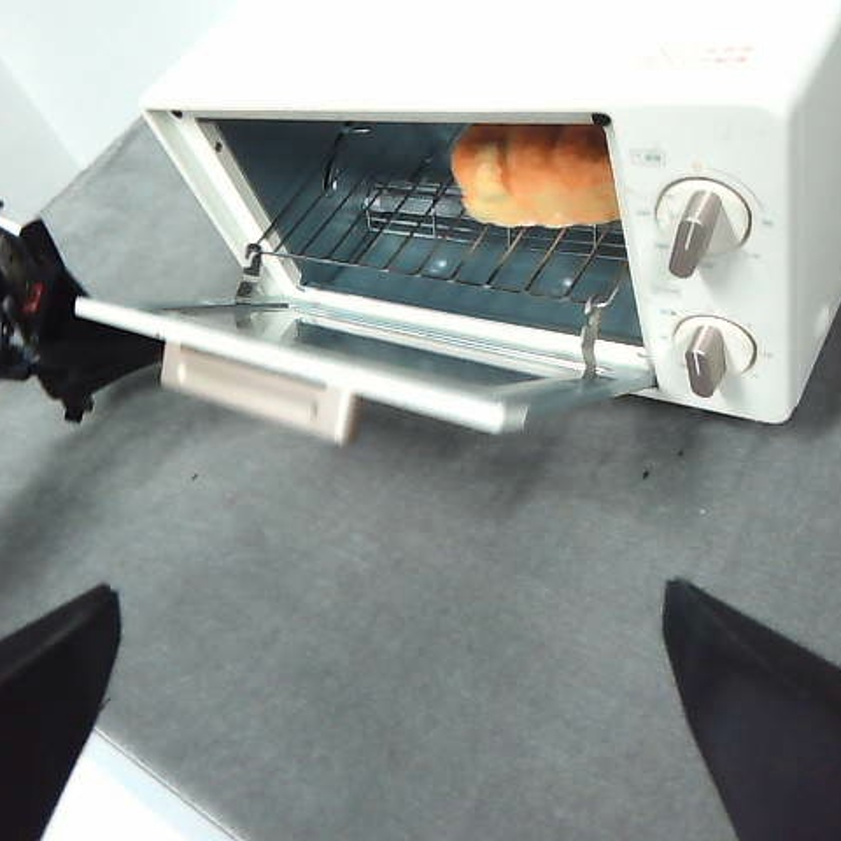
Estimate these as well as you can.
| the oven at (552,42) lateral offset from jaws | Right: 6.8 centimeters. |
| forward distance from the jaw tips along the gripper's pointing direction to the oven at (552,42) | 26.3 centimeters. |
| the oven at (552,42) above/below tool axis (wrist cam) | Up: 9.9 centimeters. |
